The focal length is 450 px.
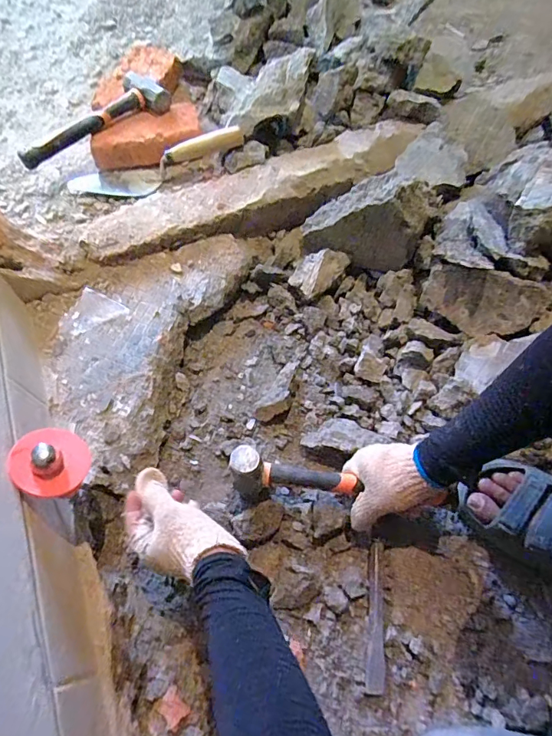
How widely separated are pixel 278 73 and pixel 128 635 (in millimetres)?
889

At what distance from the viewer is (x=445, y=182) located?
2.492 ft

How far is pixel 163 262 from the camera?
746 mm

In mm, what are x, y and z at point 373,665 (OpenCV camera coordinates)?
(113, 343, 517)

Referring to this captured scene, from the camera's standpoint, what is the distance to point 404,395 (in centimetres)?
65.1

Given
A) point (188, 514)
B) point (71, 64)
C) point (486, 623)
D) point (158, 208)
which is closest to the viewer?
point (188, 514)

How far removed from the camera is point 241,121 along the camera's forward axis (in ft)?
2.661

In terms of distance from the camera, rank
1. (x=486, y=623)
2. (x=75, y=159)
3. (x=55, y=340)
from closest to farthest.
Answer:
(x=486, y=623) < (x=55, y=340) < (x=75, y=159)

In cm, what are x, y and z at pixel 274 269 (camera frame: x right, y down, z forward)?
(-0.3, -16.5, 75.4)

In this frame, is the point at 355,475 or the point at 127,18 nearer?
the point at 355,475

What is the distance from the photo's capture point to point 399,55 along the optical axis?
0.813 meters

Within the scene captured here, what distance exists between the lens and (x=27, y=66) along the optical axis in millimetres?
1026

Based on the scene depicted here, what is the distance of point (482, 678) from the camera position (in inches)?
20.48

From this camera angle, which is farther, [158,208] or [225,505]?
[158,208]

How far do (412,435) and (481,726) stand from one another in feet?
1.092

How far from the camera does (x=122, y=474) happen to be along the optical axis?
23.89 inches

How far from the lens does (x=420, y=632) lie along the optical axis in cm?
54.2

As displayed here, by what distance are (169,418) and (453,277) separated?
0.458 metres

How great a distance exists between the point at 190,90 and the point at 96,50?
286 mm

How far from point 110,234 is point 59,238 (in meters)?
0.085

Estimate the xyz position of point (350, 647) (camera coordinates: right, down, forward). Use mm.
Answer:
(90, 335, 539)

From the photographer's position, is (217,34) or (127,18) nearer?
(217,34)

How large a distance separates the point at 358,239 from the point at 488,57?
64.3 centimetres
